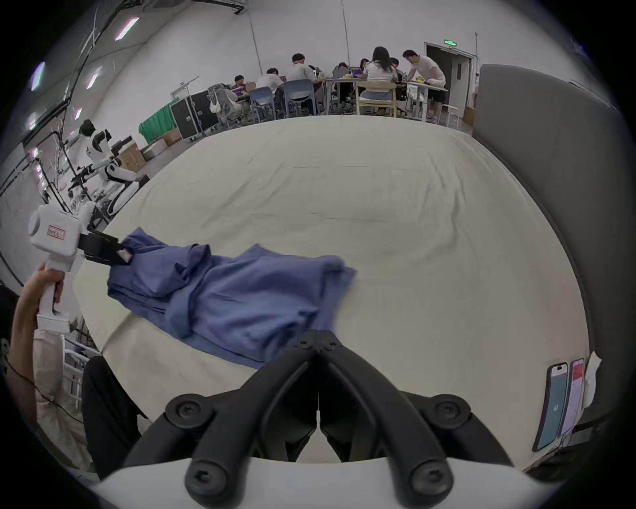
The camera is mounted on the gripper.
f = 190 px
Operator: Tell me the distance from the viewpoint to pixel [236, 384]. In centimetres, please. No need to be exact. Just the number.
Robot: 19
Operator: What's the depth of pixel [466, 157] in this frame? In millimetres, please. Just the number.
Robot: 508
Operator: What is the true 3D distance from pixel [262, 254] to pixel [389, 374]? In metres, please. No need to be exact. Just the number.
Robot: 0.26
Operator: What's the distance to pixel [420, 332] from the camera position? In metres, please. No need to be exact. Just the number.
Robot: 0.21
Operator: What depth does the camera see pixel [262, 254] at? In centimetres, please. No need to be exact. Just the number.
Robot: 30
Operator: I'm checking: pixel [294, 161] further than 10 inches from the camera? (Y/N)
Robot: Y
